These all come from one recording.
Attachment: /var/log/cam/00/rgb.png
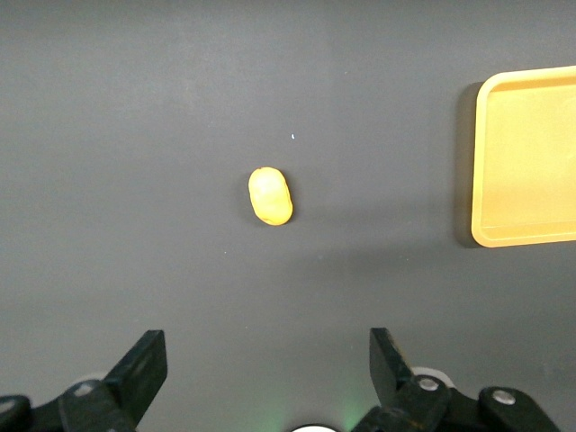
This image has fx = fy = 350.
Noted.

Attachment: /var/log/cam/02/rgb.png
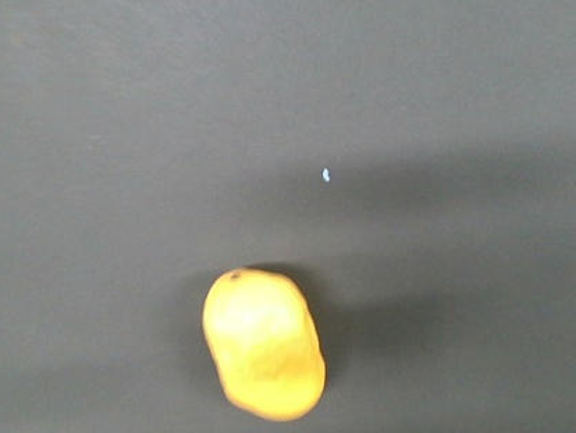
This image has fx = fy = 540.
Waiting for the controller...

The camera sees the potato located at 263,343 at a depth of 0.271 metres.
